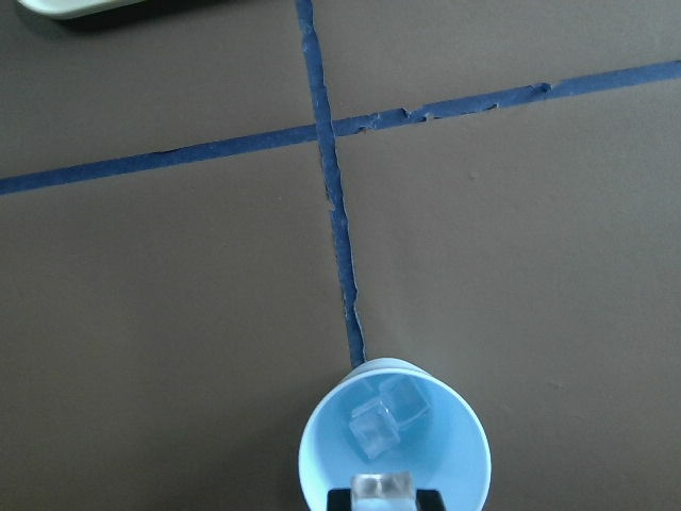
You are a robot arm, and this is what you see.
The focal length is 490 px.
<question>Is distance camera to the point at (515, 150) smaller than 6.5 inches?</question>
<answer>No</answer>
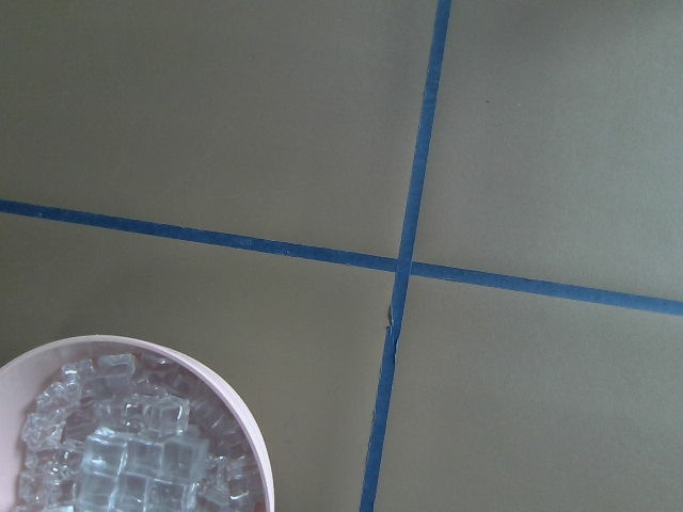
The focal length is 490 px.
<question>Is distance camera to the point at (573, 224) smaller than 21 inches?</question>
<answer>Yes</answer>
